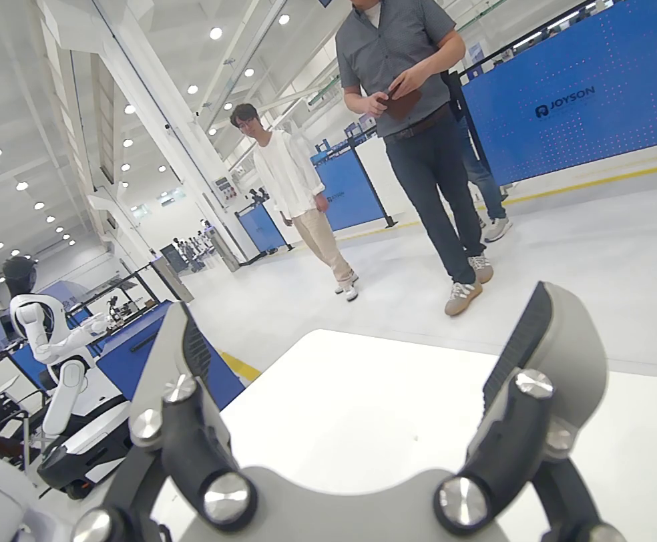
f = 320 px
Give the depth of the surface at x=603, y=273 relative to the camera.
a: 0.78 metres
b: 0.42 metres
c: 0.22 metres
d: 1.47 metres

d: 1.47 metres

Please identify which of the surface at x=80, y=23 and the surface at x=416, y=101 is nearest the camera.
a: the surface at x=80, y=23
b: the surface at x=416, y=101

b: the surface at x=416, y=101

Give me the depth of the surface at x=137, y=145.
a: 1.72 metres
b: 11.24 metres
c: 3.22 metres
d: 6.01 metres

d: 6.01 metres

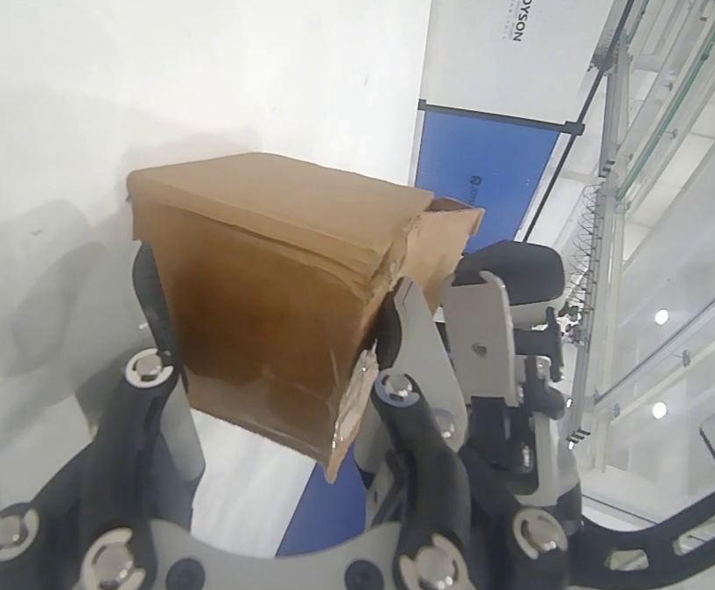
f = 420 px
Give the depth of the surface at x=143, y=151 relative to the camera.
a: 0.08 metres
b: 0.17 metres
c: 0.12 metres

c: 0.12 metres

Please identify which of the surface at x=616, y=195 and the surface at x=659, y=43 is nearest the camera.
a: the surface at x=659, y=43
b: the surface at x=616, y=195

a: the surface at x=659, y=43

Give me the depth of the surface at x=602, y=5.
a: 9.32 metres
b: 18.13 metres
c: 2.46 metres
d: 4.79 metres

c: 2.46 metres

